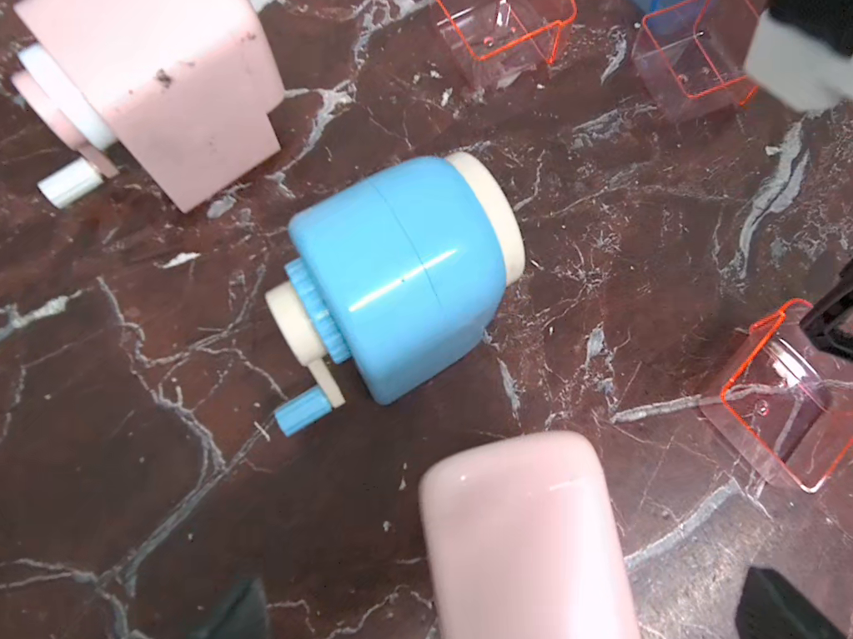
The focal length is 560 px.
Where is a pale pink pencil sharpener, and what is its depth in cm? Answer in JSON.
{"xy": [148, 72], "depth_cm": 21.2}
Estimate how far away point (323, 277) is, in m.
0.192
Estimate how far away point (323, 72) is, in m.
0.307
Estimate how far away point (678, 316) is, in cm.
31.2
